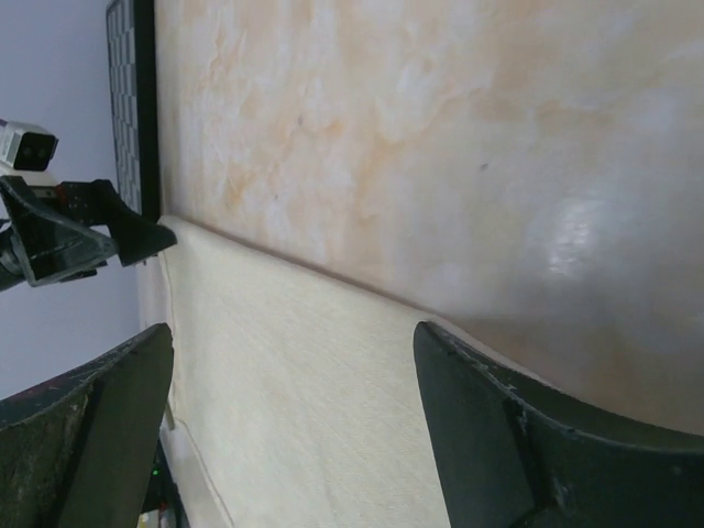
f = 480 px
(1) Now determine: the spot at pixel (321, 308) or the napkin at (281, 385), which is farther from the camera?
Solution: the napkin at (281, 385)
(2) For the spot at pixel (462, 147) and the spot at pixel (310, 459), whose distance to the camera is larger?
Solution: the spot at pixel (310, 459)
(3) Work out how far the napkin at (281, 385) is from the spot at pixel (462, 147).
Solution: 18.0 cm
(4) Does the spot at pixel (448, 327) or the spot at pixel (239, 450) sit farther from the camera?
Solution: the spot at pixel (239, 450)
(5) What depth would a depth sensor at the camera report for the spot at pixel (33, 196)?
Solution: 39.7 cm
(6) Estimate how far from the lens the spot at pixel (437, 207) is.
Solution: 14.5 cm
